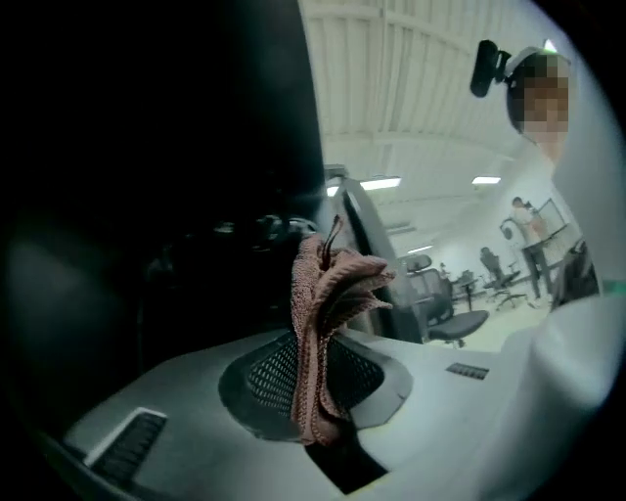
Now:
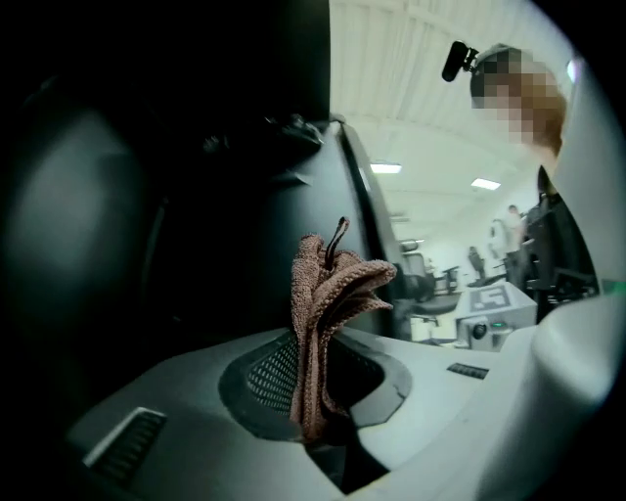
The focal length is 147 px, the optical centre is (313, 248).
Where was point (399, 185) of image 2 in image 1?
[401, 196]
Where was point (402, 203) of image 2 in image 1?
[405, 213]
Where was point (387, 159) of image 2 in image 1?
[385, 174]
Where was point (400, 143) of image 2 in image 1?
[396, 155]
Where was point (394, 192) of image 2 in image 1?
[396, 203]
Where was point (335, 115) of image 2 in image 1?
[333, 170]
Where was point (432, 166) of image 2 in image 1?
[431, 172]
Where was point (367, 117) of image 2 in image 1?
[359, 134]
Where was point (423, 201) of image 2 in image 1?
[426, 207]
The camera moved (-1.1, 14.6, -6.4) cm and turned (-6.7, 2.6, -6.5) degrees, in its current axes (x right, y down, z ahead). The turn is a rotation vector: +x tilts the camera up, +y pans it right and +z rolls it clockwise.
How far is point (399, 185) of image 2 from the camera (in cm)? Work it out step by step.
Match in image 1: (401, 196)
Lens distortion: too large to triangulate
Depth by eye ~ 272.8 cm
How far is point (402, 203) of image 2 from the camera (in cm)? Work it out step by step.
Match in image 1: (405, 213)
Lens distortion: too large to triangulate
Depth by eye ~ 318.1 cm
